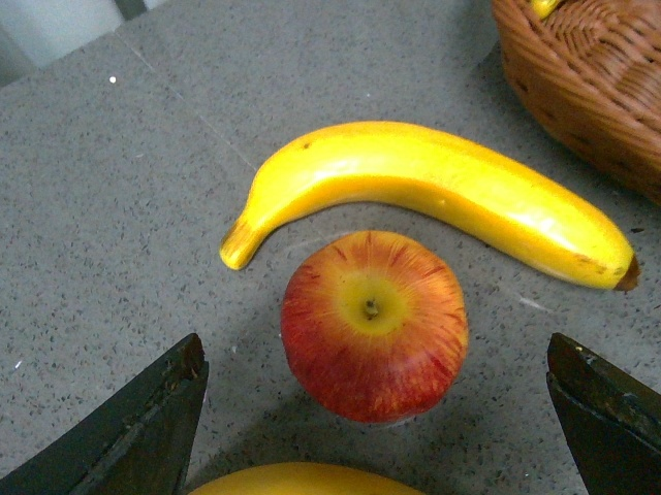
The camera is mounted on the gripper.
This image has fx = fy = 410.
Input: With 12 o'clock as straight ahead, which is closer to the direction of the shallow woven wicker basket near (584, 74) for a viewer in front of the camera looking back at it: 9 o'clock or 3 o'clock?
Output: 9 o'clock
Input: With y pointing up, when moving the mouse from the apple near (375, 327) to the banana near (428, 170), is the vertical offset positive or negative?
Output: positive
Input: Going from the top of the image toward the bottom, which do you get to later: the apple near (375, 327) or the banana near (428, 170)?
Output: the apple
